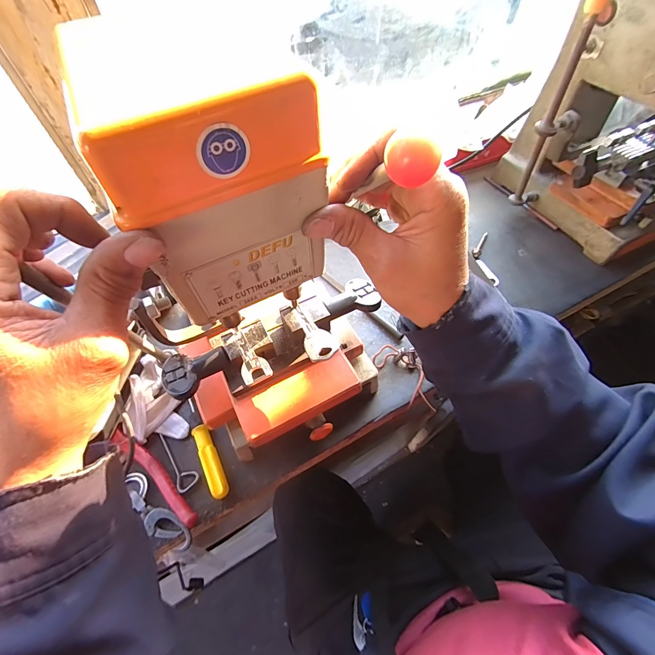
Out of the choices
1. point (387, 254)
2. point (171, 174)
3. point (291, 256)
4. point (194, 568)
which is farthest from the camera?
point (194, 568)

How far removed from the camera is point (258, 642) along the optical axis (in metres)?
0.803

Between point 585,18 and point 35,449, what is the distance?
53.3cm

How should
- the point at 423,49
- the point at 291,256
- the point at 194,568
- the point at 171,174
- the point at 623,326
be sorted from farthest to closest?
the point at 623,326 → the point at 194,568 → the point at 423,49 → the point at 291,256 → the point at 171,174

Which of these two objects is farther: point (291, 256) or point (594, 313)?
point (594, 313)

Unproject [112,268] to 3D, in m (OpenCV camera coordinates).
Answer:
(-0.096, -0.026, 0.157)

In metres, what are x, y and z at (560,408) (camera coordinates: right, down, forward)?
(0.160, 0.056, 0.240)

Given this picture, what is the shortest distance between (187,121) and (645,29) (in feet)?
1.472

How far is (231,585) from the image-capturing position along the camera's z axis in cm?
83.9

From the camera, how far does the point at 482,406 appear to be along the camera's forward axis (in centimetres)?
25.8

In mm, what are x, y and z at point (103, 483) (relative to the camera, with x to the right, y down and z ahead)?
(-113, 79, 177)

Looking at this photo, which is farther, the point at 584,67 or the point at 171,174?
the point at 584,67

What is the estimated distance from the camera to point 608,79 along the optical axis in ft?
1.231

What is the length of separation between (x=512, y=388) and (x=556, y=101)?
1.145ft

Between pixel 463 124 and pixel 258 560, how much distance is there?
3.483 feet

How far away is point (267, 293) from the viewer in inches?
9.70

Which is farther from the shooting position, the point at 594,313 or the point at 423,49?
the point at 594,313

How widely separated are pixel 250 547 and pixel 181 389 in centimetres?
58.4

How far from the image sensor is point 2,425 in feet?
0.465

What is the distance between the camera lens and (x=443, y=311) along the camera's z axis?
22.4cm

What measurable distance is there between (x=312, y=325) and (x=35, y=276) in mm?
182

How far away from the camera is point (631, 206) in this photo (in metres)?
0.408

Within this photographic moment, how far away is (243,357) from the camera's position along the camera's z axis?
27.6 centimetres
